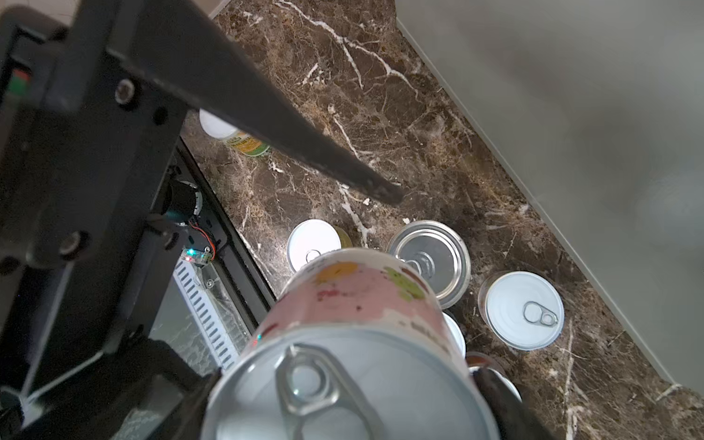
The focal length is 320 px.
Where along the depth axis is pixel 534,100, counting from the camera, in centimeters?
around 26.6 centimeters
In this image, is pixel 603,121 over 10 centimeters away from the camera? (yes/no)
yes
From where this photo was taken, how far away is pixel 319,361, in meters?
around 0.075 meters
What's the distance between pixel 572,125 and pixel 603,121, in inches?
around 1.2 inches
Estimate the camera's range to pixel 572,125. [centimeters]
around 24.0 centimeters
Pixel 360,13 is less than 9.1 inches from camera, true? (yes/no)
no
